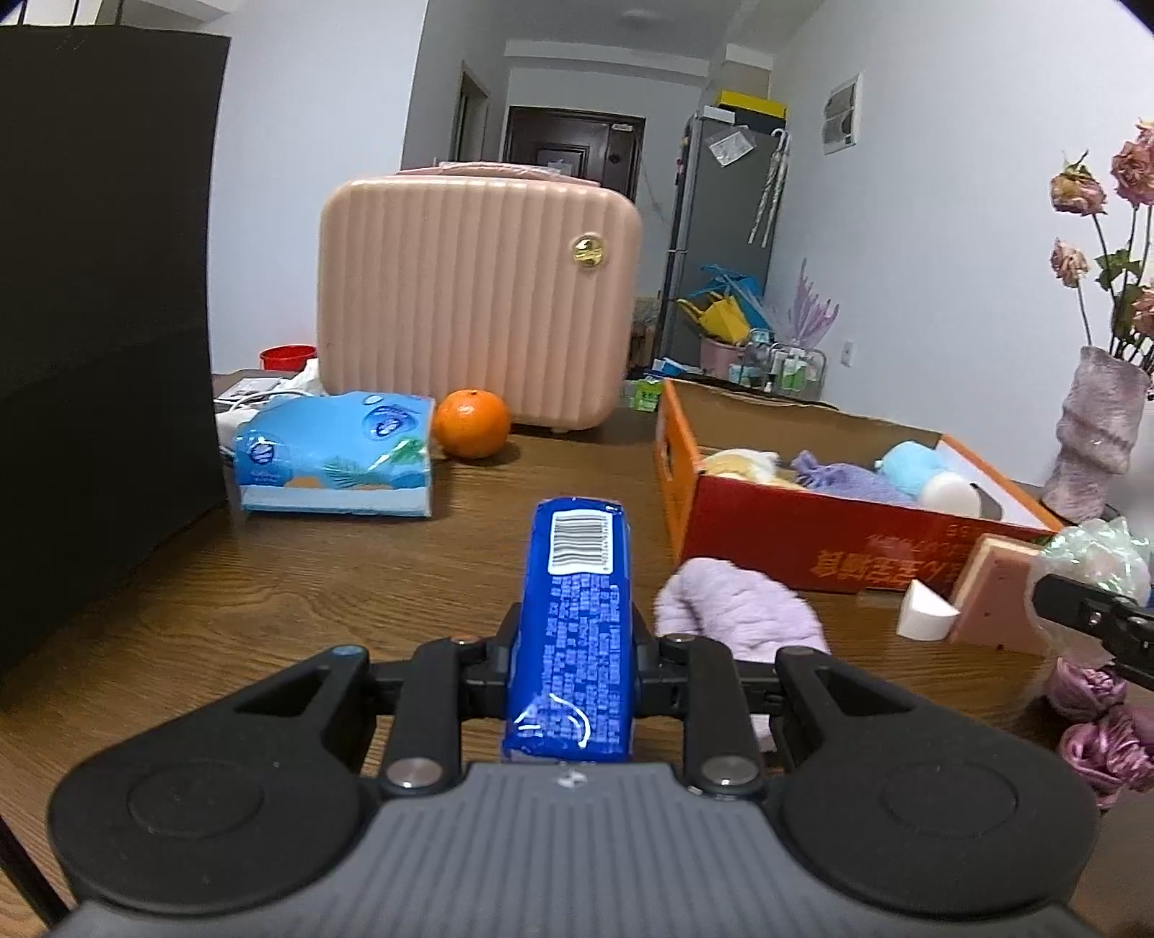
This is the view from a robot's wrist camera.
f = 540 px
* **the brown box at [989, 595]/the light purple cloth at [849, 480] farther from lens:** light purple cloth
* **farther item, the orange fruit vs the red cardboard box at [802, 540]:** orange fruit
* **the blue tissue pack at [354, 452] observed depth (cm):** 32.3
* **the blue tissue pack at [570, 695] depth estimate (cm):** 9.8
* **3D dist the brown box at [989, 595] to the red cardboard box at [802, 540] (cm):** 13.6
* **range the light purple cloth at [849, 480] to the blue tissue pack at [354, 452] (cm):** 38.1
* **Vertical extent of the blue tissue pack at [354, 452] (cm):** 6.5
